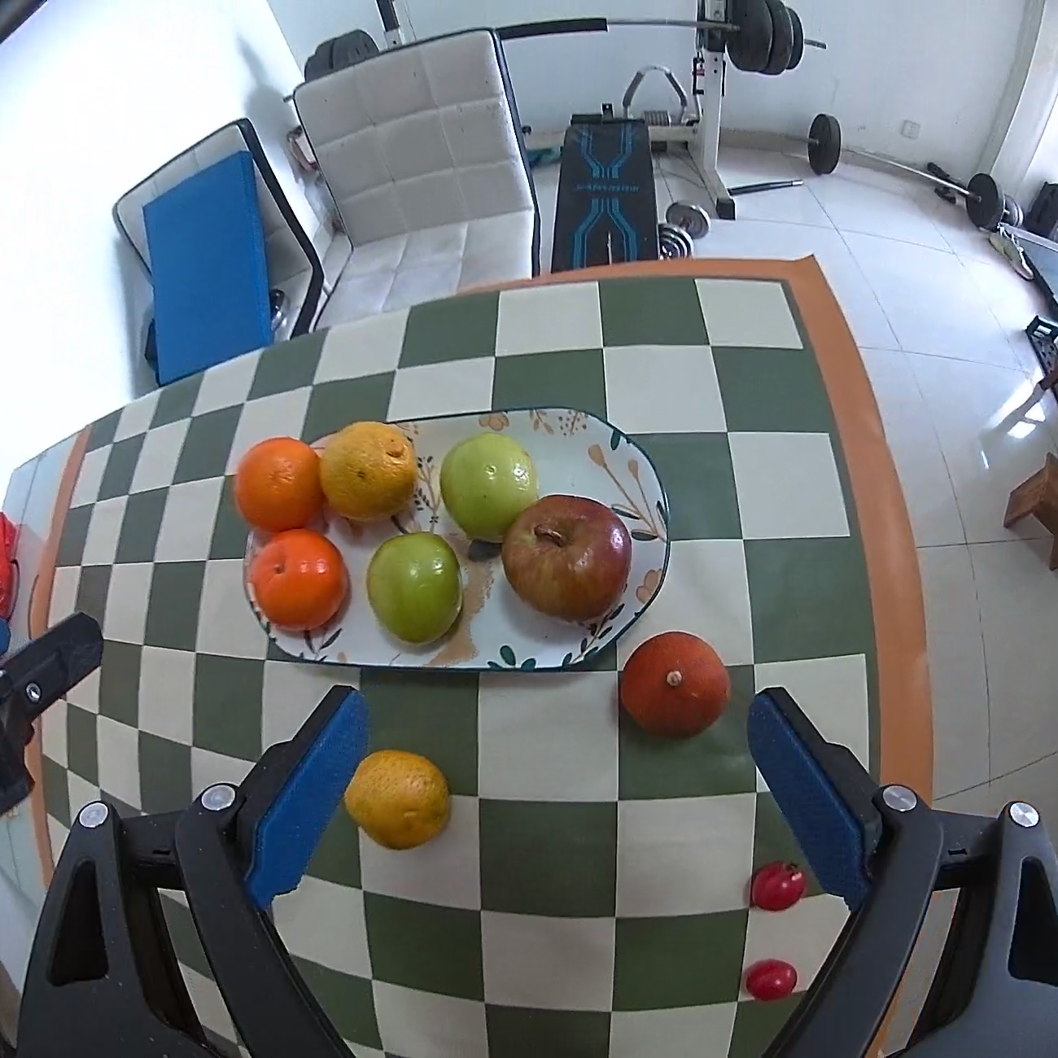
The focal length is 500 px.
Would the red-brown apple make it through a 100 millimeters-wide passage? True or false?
True.
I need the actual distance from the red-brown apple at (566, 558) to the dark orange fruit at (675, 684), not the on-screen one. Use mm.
75 millimeters.
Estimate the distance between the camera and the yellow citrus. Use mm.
258 millimeters.
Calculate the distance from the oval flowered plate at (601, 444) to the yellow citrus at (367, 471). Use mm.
134 millimeters.
